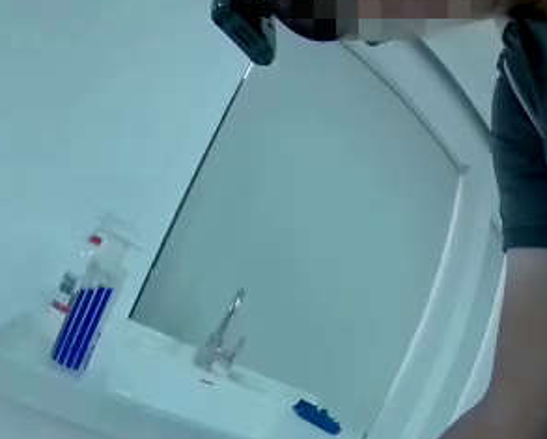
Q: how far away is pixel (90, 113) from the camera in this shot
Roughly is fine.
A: Its depth is about 74 cm.
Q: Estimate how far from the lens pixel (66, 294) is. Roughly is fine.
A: Around 47 cm.
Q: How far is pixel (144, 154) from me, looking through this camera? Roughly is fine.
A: Depth: 80 cm.
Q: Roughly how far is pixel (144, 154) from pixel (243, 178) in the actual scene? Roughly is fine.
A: About 43 cm, straight-line.
